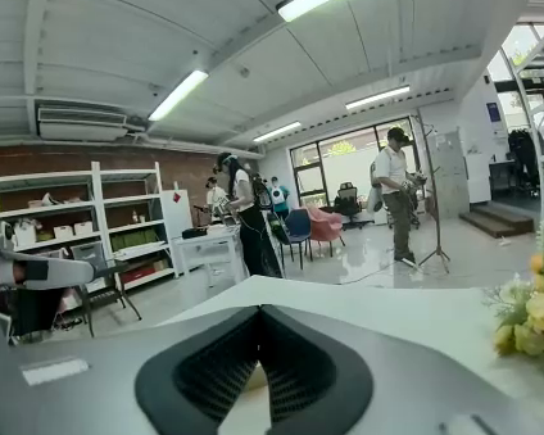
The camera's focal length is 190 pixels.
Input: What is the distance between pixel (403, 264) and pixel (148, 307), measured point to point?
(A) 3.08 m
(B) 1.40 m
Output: A
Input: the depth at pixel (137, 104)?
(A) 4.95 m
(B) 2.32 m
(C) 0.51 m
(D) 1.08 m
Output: B
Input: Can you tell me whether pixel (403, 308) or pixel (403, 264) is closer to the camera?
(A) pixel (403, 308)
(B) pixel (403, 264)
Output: A
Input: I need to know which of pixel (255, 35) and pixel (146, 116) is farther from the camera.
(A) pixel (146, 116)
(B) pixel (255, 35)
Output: A
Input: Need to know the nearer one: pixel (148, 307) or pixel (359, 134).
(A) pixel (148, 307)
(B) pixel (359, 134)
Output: A
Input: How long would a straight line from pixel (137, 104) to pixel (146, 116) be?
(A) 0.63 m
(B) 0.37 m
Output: B
